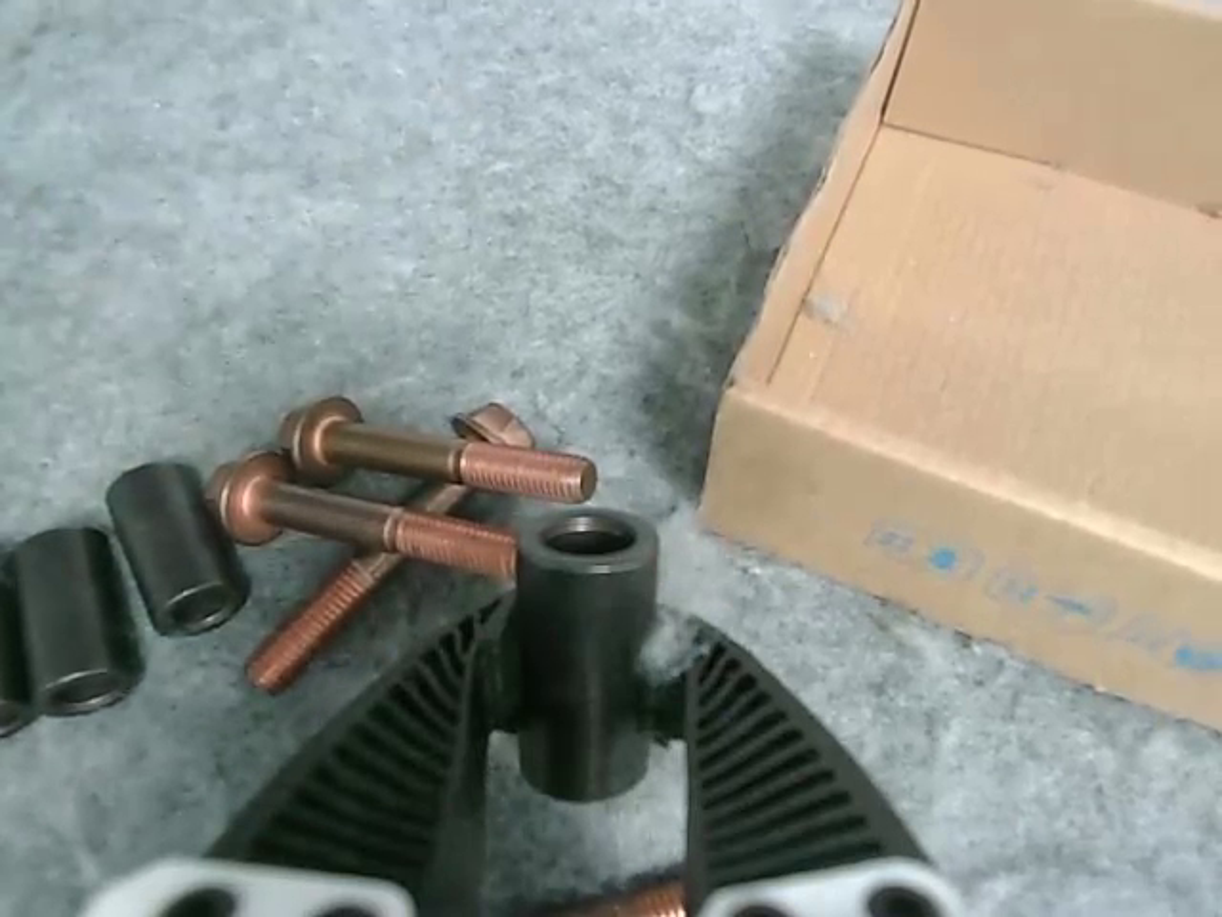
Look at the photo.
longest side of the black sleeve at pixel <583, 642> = 4.1 centimeters
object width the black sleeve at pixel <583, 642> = 1.8 centimeters
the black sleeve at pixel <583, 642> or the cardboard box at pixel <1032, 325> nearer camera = the black sleeve
